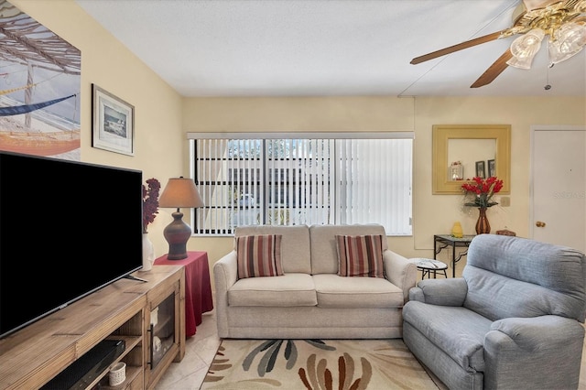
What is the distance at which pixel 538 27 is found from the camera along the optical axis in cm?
157

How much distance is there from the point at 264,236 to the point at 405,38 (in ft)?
7.10

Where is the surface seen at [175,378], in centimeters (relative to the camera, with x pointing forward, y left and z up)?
(193, 82, -127)

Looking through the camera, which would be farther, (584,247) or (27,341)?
(584,247)

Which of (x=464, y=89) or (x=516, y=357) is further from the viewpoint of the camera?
(x=464, y=89)

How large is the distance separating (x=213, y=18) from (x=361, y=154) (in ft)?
7.61

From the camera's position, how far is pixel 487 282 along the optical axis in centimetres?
210

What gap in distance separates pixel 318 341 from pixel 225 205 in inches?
80.0

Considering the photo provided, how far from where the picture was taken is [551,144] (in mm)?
3545

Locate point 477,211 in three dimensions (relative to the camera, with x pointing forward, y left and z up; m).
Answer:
(3.59, -2.37, -0.22)

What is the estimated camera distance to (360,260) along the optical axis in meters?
2.77

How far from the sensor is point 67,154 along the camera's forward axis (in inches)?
69.2

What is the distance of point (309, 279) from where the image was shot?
2625 mm

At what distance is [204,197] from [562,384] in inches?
141

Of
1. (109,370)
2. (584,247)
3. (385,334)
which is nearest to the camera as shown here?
(109,370)

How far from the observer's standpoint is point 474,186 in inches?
134

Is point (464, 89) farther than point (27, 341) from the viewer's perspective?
Yes

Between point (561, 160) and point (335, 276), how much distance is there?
10.9ft

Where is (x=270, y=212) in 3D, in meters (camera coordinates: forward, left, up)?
(3.70, 0.30, -0.24)

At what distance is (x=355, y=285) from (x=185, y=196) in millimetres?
1778

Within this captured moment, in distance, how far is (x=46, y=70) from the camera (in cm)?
159

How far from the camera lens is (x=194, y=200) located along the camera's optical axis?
8.84 feet

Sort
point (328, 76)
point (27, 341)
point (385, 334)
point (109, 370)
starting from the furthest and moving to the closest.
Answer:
1. point (328, 76)
2. point (385, 334)
3. point (109, 370)
4. point (27, 341)
